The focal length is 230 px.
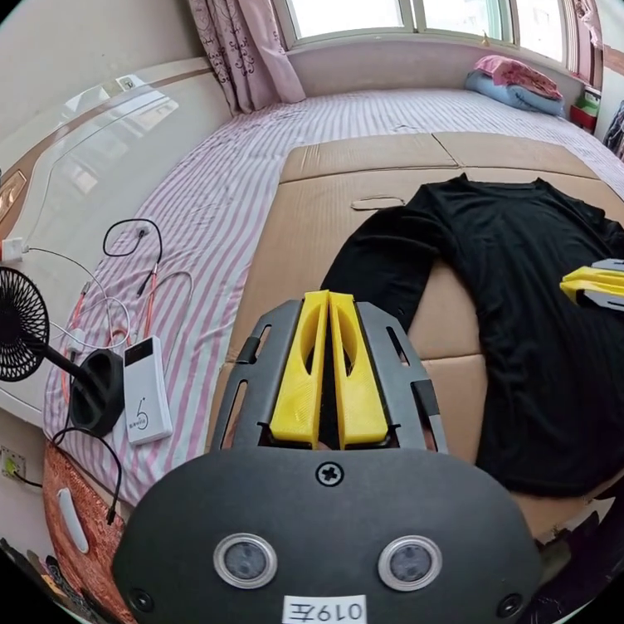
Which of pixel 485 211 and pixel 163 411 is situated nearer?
pixel 163 411

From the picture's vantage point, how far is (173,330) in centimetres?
48.6

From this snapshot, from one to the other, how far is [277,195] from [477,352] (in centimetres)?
66.9

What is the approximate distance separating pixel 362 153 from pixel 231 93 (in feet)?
5.550

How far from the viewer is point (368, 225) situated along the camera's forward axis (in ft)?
1.531

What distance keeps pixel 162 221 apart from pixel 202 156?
0.640 m

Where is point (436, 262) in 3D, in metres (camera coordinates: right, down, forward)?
(0.240, -0.093, 0.405)

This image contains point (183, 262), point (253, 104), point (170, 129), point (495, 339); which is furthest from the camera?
point (253, 104)

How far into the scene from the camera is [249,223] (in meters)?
0.638

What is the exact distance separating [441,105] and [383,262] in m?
1.528

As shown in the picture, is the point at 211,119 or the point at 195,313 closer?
the point at 195,313

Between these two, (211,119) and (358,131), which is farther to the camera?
(211,119)

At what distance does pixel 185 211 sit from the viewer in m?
0.772

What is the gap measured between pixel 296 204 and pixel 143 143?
1038 mm

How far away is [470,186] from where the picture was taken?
1.602 feet

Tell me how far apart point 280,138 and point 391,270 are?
109.1 centimetres

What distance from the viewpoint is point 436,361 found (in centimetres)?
31.6

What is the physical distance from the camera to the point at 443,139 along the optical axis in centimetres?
67.4

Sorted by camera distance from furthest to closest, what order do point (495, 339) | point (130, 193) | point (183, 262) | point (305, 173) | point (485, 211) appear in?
point (130, 193), point (305, 173), point (183, 262), point (485, 211), point (495, 339)

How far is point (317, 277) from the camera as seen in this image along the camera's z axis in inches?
17.89

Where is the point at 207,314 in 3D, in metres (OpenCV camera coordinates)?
(-0.230, 0.009, 0.487)

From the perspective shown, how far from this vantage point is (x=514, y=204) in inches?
16.76

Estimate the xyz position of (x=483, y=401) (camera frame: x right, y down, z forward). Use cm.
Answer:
(24.2, 13.3, 26.6)
